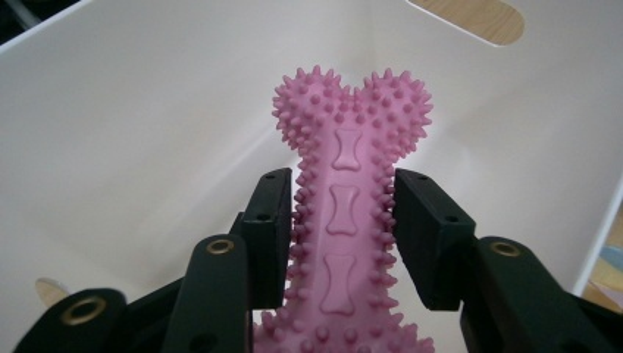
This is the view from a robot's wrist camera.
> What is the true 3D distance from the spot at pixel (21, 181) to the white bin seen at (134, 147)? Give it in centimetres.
5.1
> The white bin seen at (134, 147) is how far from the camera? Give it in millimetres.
171
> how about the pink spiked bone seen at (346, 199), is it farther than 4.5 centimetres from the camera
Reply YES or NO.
YES
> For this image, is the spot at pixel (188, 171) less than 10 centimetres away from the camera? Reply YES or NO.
NO
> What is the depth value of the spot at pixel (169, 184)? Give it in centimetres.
20.7
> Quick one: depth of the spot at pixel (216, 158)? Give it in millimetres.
235
